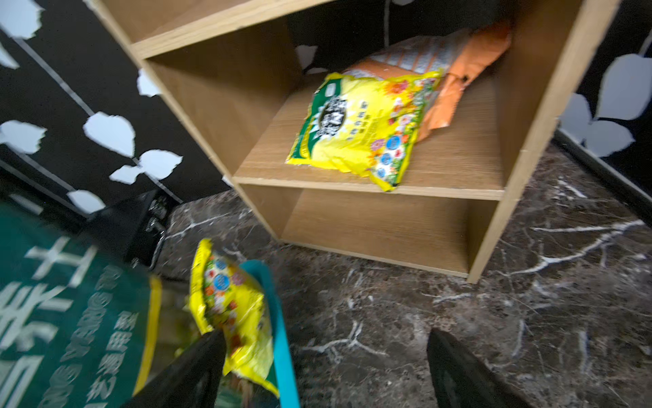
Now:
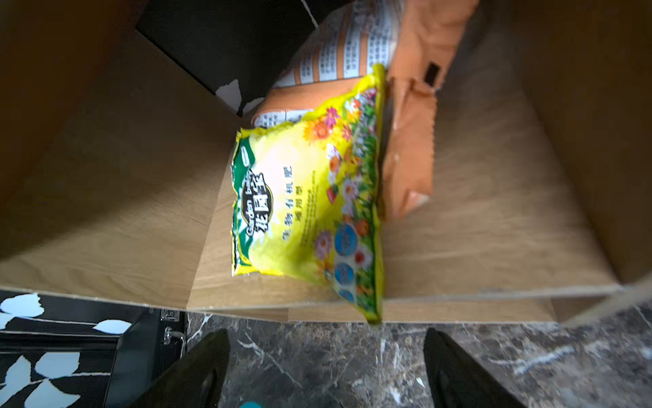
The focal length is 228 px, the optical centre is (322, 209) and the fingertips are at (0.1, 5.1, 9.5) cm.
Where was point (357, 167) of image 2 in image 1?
[412, 110]
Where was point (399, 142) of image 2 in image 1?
[440, 101]
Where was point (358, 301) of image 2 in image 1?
[387, 177]
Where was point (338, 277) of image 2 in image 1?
[382, 160]
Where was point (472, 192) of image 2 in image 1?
[457, 151]
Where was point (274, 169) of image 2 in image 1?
[354, 101]
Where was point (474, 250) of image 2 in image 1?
[450, 172]
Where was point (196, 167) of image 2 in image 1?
[268, 89]
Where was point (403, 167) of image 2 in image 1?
[439, 112]
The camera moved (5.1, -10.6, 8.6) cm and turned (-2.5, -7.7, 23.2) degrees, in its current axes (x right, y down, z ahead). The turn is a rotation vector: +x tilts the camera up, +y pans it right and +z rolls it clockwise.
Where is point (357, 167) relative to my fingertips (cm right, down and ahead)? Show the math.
Same point in image 1: (412, 110)
Lens distortion: small, but non-square pixels can throw off triangulation
Depth by eye ~ 10.9 cm
Right of the camera = (x - centre x) * depth / focal length = (357 - 322) * 10.9 / 228 = 1.7 cm
Down from the camera = (y - centre y) * depth / focal length = (167 - 209) * 10.9 / 228 = -2.0 cm
From the fingertips = (right, down, depth) - fingertips = (1.7, -2.0, 10.9) - (0.1, 5.1, 9.5) = (1.6, -7.1, 1.4) cm
Between the fingers? no
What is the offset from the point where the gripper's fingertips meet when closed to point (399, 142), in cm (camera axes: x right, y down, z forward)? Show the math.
Same point in image 1: (440, 101)
Lens distortion: small, but non-square pixels can throw off triangulation
Depth by eye ~ 9.1 cm
Right of the camera ~ 3.1 cm
Down from the camera ~ -2.5 cm
From the fingertips = (right, down, depth) - fingertips = (3.1, -2.5, 9.1) - (0.1, 5.1, 9.5) = (3.0, -7.6, -0.4) cm
Between the fingers? no
